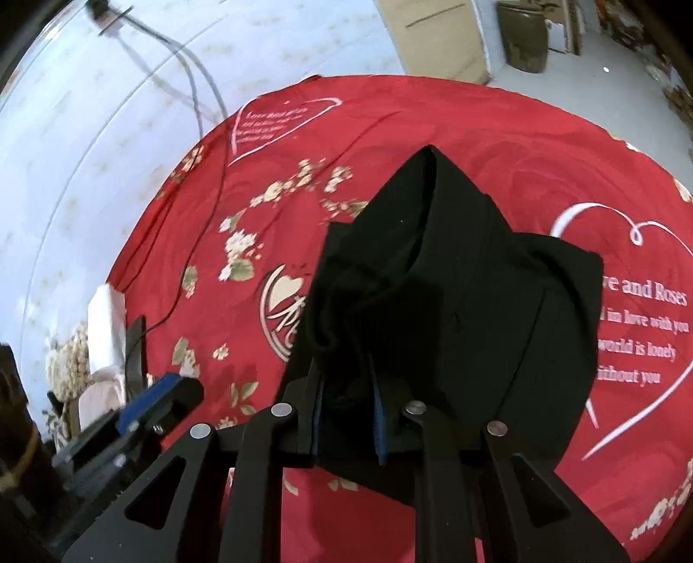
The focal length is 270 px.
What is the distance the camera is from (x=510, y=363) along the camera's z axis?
135 mm

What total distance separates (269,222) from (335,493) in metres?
0.284

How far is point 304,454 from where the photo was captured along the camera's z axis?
0.062 m

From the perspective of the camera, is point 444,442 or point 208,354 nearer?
point 444,442

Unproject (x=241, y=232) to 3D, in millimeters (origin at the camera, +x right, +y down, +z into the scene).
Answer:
(-130, -73, 314)

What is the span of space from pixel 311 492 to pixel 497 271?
217 mm

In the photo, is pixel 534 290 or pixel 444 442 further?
pixel 534 290

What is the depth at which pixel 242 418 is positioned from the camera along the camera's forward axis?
222mm

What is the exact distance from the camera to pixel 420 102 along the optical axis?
0.296 meters

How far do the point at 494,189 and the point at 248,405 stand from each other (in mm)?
299

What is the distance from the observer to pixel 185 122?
14.96 inches

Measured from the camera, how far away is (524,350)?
135 millimetres

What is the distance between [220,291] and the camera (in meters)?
0.292

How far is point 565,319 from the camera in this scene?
5.08 inches

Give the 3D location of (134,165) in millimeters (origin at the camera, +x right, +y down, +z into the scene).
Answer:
(-408, -242, 354)

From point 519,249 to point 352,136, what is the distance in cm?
24.7

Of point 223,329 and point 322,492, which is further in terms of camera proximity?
point 223,329

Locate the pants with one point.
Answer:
[433,282]
